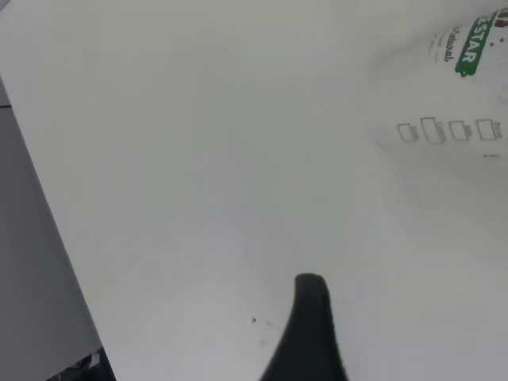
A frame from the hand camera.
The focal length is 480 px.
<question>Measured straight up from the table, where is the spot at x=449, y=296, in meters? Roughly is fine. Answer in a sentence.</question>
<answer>Relative to the table, the height of the spot at x=449, y=296 is 0.00 m.</answer>
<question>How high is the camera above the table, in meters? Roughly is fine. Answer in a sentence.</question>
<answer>The lens's height over the table is 0.32 m.</answer>
